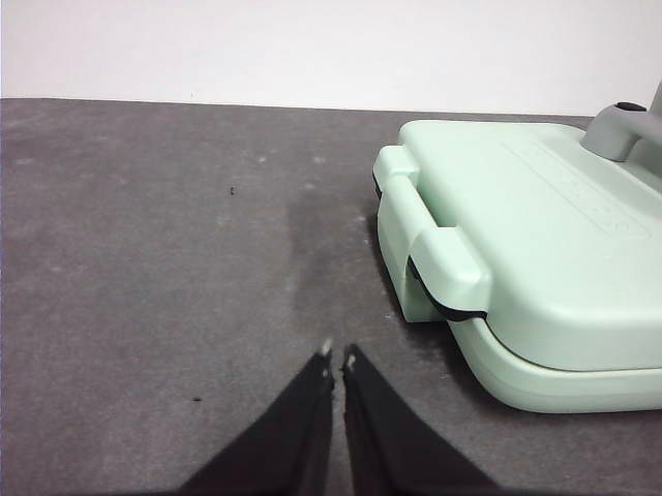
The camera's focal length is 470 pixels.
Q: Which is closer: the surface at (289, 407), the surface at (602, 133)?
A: surface at (289, 407)
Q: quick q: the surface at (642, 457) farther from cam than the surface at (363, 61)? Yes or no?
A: no
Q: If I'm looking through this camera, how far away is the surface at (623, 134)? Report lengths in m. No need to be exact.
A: 0.33
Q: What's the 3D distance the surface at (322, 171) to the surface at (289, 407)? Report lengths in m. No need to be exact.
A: 0.44
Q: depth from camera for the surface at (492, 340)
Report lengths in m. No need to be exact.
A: 0.23
